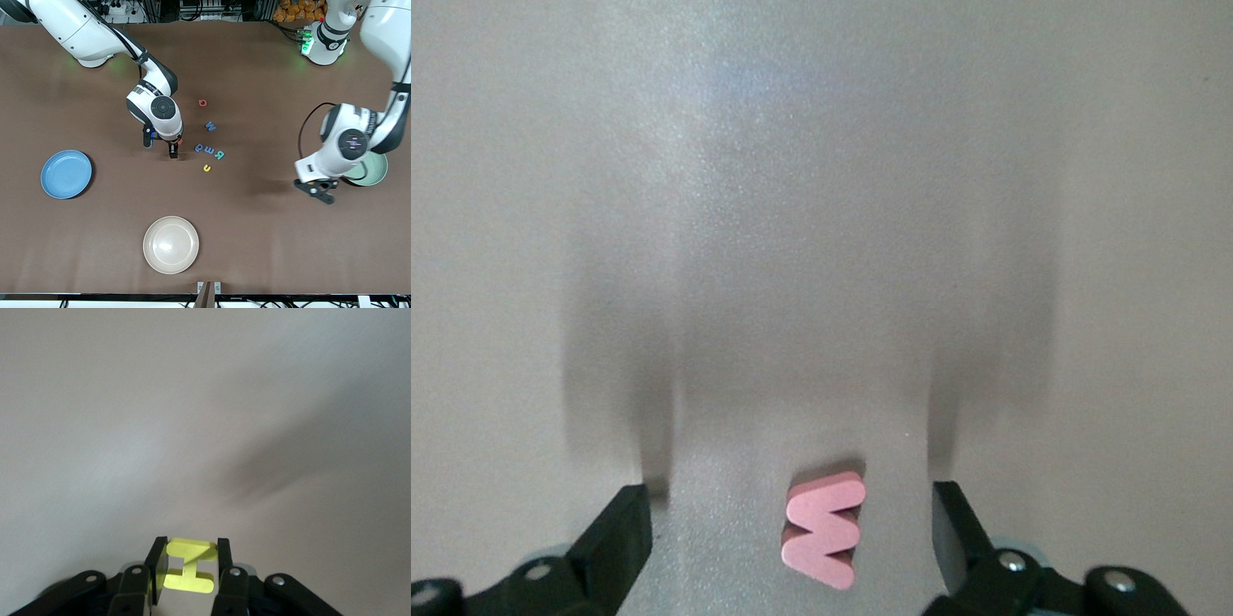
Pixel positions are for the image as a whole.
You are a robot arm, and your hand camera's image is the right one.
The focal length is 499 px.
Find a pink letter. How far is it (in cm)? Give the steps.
Position in the image: (824, 528)
Opposite edges: (815, 578), (828, 475)
Size in pixels = √((828 - 815)² + (578 - 475)²) = 104 px
True size ≈ 3.2 cm
Distance from the camera = focal length × true size / size in pixels = 499 × 3.2 / 104 = 15.4 cm
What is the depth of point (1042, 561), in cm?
16.9
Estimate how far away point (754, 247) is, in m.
0.15
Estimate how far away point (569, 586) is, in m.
0.10
